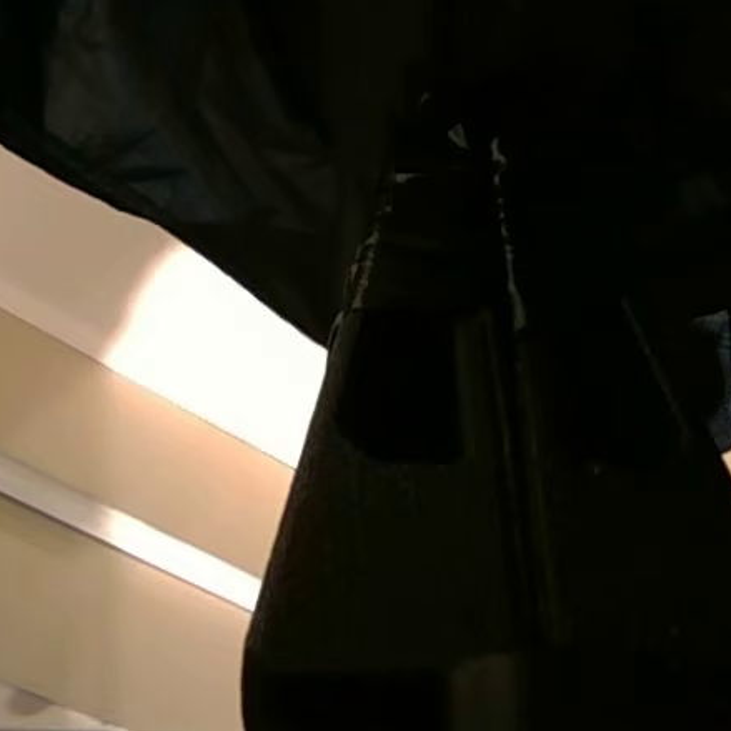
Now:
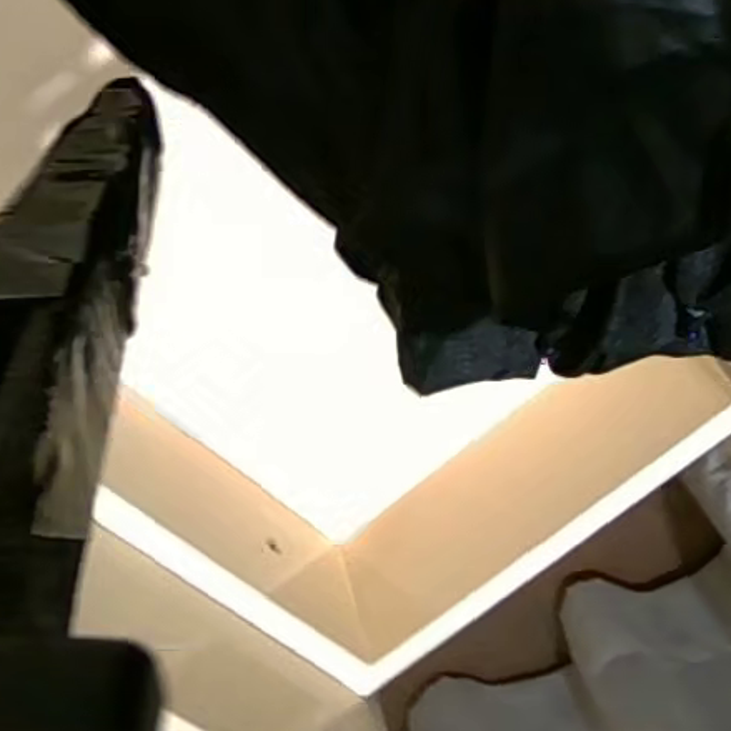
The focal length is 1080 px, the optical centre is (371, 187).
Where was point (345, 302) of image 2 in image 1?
hidden
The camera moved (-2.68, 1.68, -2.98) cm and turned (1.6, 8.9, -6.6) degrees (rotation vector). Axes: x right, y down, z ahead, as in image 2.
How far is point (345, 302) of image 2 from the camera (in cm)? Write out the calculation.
Match in image 1: hidden, so can't triangulate
Depth by eye ~ 41.2 cm
